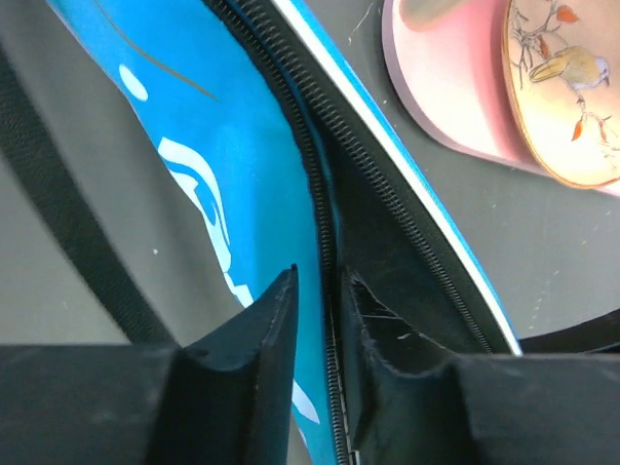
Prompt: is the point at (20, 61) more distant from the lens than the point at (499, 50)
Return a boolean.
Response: False

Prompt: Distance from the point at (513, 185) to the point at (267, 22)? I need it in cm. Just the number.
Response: 33.7

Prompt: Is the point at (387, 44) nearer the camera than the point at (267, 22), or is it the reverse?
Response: point at (267, 22)

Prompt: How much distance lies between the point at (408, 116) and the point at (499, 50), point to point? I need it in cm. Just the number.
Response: 9.1

